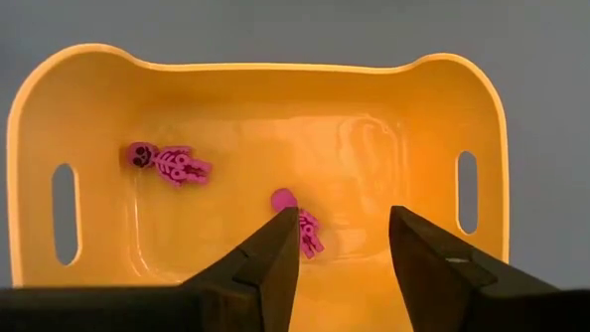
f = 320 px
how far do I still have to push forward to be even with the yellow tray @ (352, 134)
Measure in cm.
6 cm

